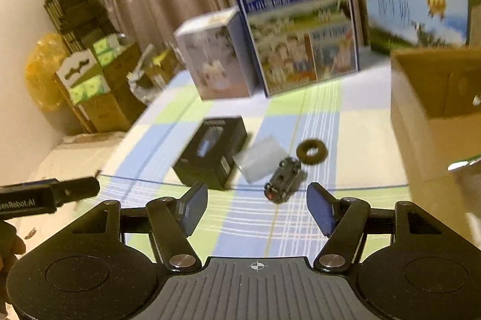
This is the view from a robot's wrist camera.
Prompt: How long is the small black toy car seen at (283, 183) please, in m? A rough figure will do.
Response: 0.07 metres

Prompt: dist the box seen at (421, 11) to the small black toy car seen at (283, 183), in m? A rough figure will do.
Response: 0.43 metres

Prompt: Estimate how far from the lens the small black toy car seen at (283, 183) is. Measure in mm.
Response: 338 millimetres

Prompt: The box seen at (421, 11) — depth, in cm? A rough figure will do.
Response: 40 centimetres

